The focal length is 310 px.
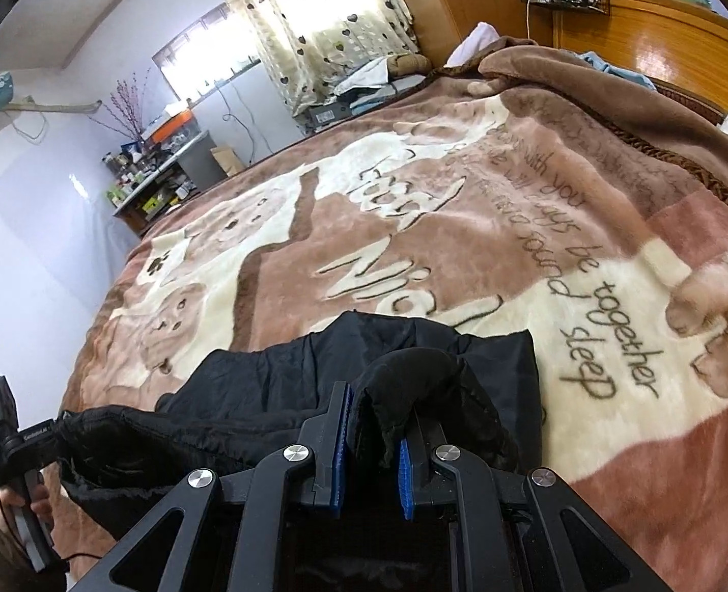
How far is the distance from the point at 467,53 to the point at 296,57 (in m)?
1.055

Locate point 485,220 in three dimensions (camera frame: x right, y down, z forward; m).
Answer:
(0.182, -0.115, 0.441)

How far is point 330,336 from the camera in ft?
1.170

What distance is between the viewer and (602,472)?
0.188 metres

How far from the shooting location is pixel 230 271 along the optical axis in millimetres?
682

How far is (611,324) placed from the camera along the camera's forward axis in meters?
0.275

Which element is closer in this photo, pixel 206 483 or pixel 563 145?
pixel 206 483

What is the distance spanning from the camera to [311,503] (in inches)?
2.44

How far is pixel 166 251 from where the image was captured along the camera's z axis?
3.256ft

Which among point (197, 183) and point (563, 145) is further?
point (197, 183)

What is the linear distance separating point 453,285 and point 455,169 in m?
0.304

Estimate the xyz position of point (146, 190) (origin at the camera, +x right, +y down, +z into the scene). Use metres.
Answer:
(-1.489, -0.750, 1.692)

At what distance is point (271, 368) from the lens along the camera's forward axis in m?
0.356

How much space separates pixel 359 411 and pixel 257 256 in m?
0.626

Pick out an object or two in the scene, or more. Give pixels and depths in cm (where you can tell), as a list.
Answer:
- cluttered shelf [157, 186]: 169.3 cm
- wooden headboard [676, 28]

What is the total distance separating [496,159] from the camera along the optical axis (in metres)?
0.538
